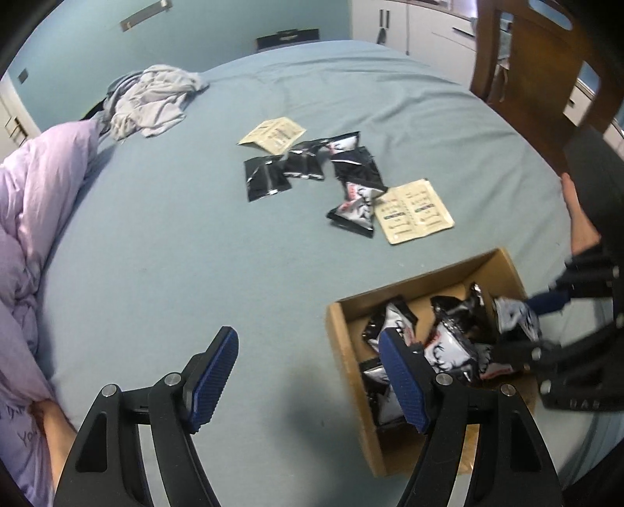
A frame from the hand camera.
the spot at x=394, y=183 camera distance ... 290 mm.
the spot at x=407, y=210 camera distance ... 274 mm.
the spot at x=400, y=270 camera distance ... 241 mm.
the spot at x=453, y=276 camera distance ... 200 mm.
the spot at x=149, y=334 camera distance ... 227 mm.
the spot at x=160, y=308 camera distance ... 240 mm.
